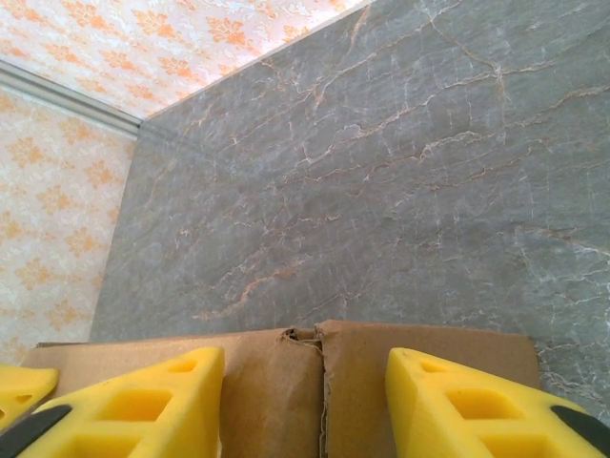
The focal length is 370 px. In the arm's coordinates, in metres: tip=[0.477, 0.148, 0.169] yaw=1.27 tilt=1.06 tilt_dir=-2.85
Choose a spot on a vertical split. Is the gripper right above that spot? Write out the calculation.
Vertical split: at (321, 383)
Where the gripper would land: (310, 366)
Error right in the picture ≈ 0.008 m
Error up in the picture ≈ -0.004 m
Picture right, in the arm's axes = (cos(yaw), sin(yaw)) = (cos(1.27), sin(1.27)) = (0.296, 0.955)
Picture up, in the arm's axes = (-sin(yaw), cos(yaw)) = (-0.955, 0.296)
Move = error right · picture right + error up · picture up = 0.008 · (0.296, 0.955) + (-0.004) · (-0.955, 0.296) = (0.006, 0.006) m
New position = tip + move = (0.477, 0.148) + (0.006, 0.006) = (0.483, 0.154) m
Length of the move = √(0.006² + 0.006²) = 0.008 m
Lined up (within 0.02 m)? 0.008 < 0.02, so yes
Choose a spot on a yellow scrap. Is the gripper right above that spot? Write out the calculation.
Yellow scrap: at (21, 386)
Where the gripper would land: (310, 366)
Error right in the picture ≈ -0.180 m
Error up in the picture ≈ -0.010 m
Picture right, in the arm's axes = (cos(yaw), sin(yaw)) = (cos(1.27), sin(1.27)) = (0.296, 0.955)
Picture up, in the arm's axes = (-sin(yaw), cos(yaw)) = (-0.955, 0.296)
Move = error right · picture right + error up · picture up = -0.180 · (0.296, 0.955) + (-0.010) · (-0.955, 0.296) = (-0.044, -0.175) m
New position = tip + move = (0.477, 0.148) + (-0.044, -0.175) = (0.433, -0.027) m
Length of the move = √((-0.044)² + (-0.175)²) = 0.180 m
Lined up (within 0.02 m)? 0.180 ≥ 0.02, so no
